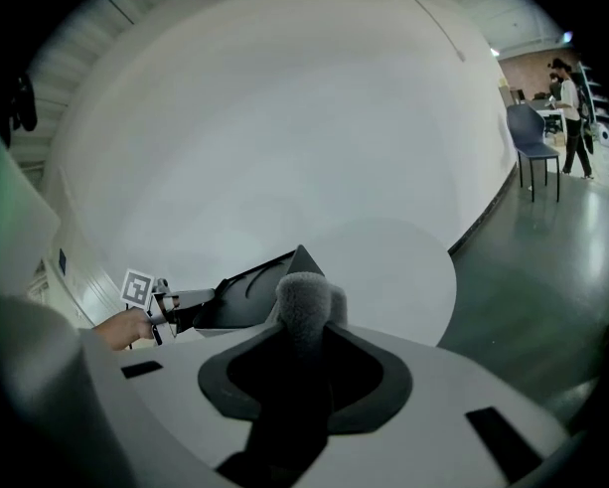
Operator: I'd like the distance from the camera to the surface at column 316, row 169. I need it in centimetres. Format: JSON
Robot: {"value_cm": 54.5}
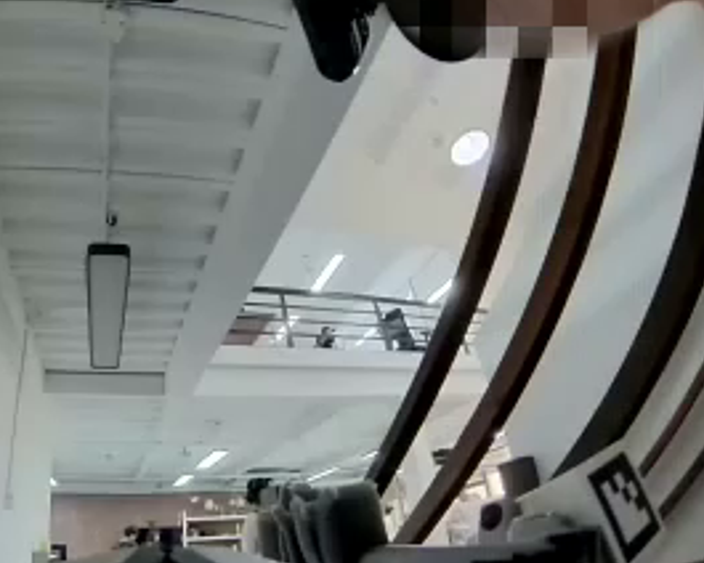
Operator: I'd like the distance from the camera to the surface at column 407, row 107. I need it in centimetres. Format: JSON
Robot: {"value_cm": 355.8}
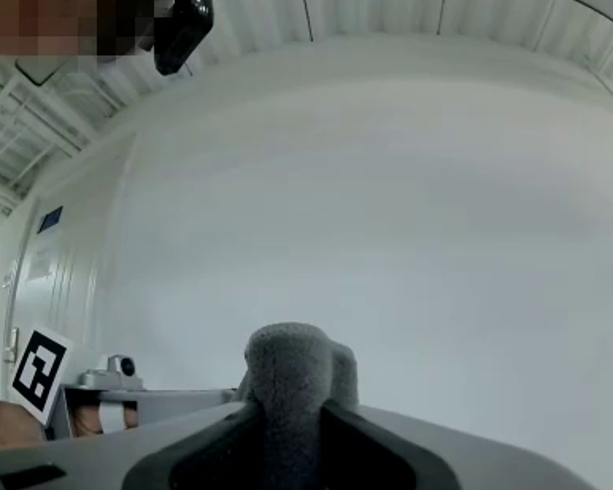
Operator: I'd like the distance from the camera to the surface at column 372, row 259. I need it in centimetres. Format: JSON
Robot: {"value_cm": 61.0}
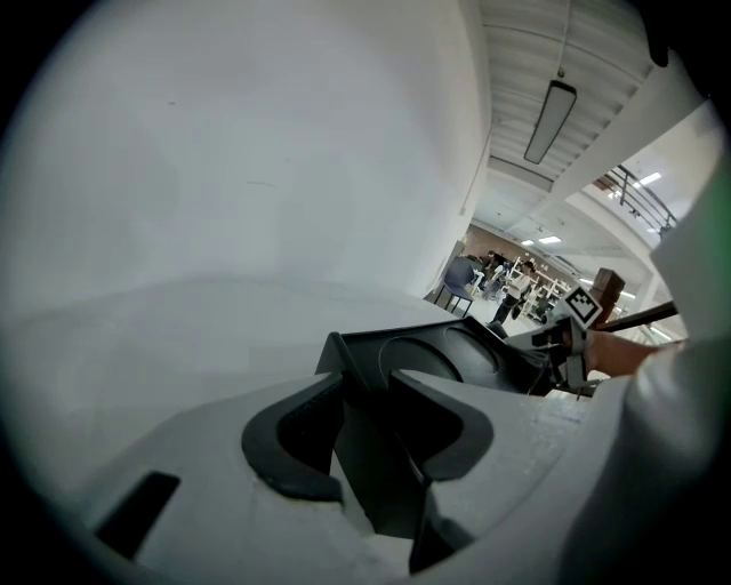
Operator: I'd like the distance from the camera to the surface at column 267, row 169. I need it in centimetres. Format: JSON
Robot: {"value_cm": 22.8}
